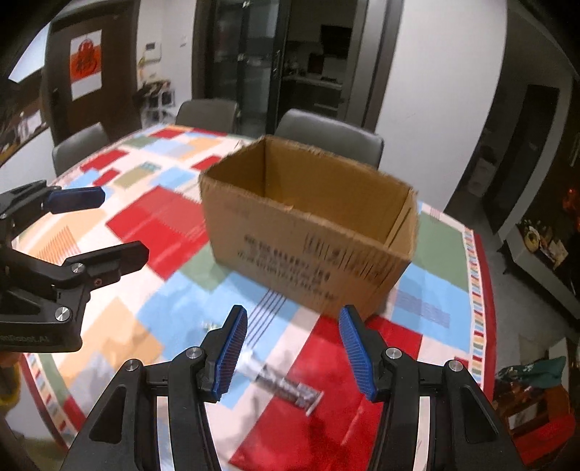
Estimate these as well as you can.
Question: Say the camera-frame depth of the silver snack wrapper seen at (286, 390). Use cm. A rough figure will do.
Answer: 21

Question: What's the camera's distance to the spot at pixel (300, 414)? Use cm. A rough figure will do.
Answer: 20

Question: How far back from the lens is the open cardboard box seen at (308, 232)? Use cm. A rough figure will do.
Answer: 20

